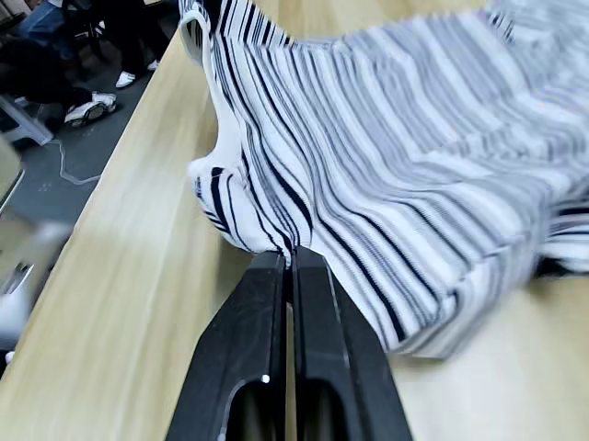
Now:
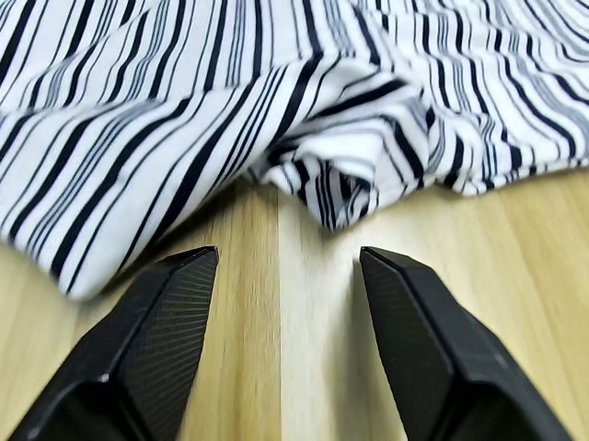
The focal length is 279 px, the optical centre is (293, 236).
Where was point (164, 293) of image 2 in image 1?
on the gripper
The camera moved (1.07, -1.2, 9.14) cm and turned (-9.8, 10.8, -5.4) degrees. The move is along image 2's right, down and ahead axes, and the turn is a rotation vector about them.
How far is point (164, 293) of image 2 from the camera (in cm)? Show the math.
Same point in image 1: it moves with the camera, so can't triangulate
Estimated depth ≈ 6.4 cm
